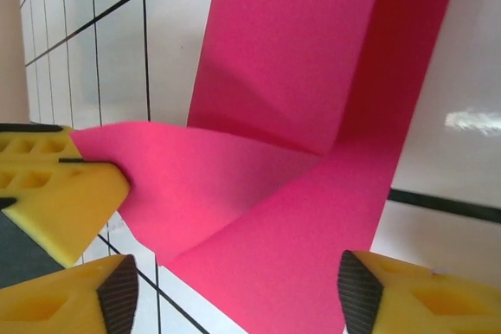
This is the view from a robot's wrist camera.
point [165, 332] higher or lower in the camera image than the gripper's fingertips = lower
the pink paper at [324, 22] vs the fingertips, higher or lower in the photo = higher
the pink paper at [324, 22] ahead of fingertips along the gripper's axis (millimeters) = 47
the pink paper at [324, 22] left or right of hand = right
